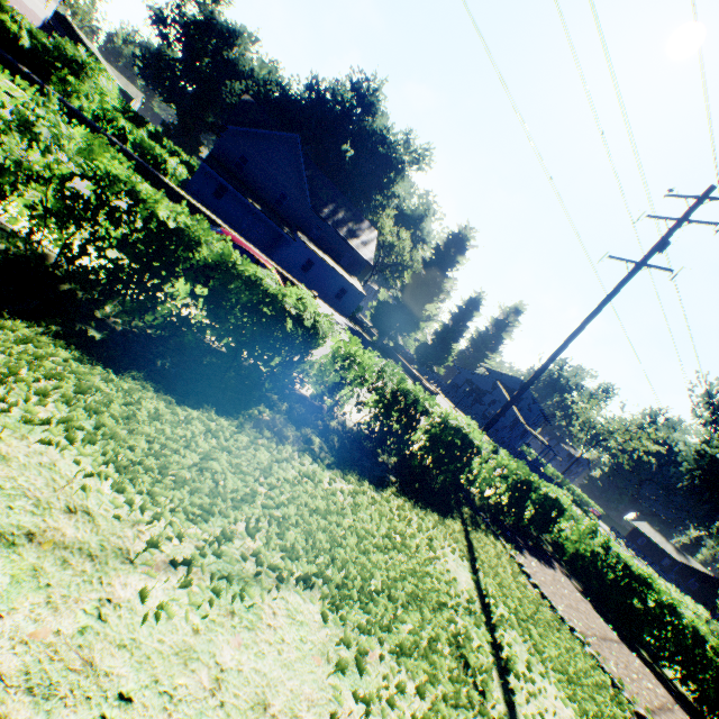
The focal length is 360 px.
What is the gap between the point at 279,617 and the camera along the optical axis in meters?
3.02

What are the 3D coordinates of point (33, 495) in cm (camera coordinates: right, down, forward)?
(-222, 93, 245)

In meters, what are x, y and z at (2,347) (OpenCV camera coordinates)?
(-3.28, -0.11, 3.30)

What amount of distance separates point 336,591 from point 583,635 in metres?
7.70

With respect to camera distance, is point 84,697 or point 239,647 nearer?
point 84,697

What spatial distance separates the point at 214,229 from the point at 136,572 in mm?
7908

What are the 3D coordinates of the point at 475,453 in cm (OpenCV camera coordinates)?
(320, 258, 989)

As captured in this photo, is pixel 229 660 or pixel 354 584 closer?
pixel 229 660

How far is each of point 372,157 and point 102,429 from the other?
59828 mm

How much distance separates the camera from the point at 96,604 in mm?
2191

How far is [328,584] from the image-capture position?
3.71 m

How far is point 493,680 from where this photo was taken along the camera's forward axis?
4.31 m

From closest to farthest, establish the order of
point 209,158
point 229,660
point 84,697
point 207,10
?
point 84,697 → point 229,660 → point 209,158 → point 207,10

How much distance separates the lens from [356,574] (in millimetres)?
4051

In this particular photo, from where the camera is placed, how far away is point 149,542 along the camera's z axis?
8.96 feet

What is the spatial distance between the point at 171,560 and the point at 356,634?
1935mm

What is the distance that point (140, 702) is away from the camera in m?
1.97

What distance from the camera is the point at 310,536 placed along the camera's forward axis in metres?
4.14

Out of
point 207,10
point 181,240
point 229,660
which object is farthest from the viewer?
point 207,10

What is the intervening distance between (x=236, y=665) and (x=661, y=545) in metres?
102

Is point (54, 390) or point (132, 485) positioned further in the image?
point (54, 390)

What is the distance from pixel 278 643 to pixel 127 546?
4.51 feet

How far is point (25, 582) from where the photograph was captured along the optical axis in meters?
2.04
